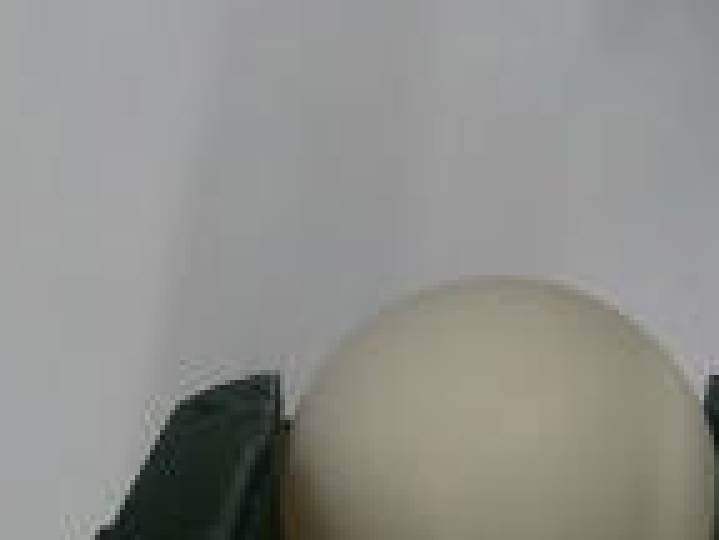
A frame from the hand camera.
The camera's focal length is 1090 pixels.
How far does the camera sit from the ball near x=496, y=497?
~7.5 centimeters
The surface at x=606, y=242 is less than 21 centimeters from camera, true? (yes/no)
no
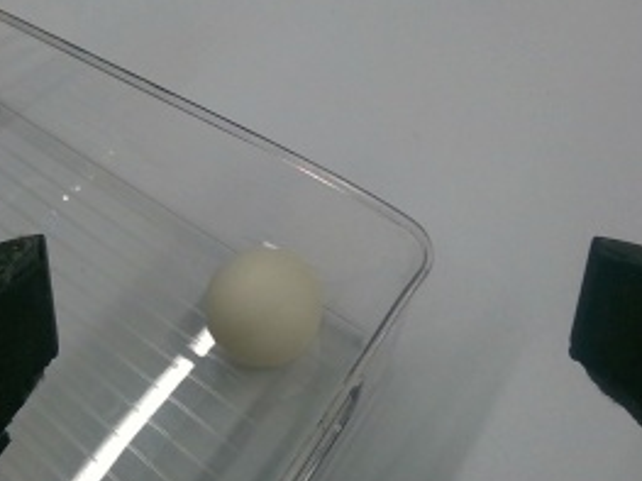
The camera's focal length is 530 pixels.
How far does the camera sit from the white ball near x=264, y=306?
~17.6 centimeters
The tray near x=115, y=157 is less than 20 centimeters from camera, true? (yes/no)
no
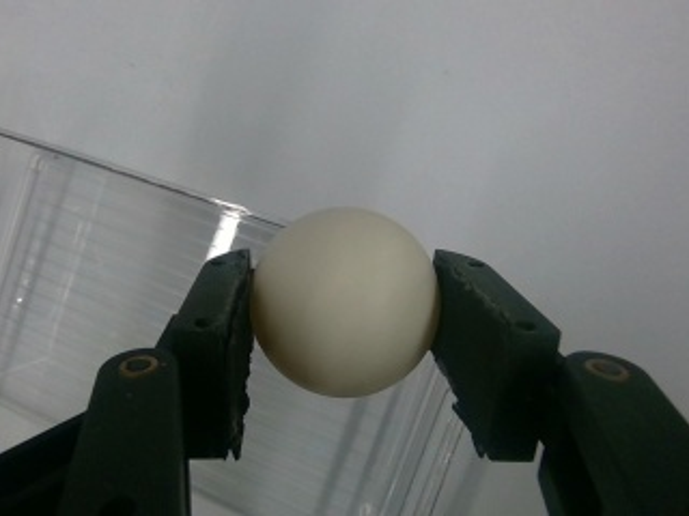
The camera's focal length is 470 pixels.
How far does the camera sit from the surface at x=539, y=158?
~23.4 centimeters
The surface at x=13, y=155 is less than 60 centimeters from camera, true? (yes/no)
yes
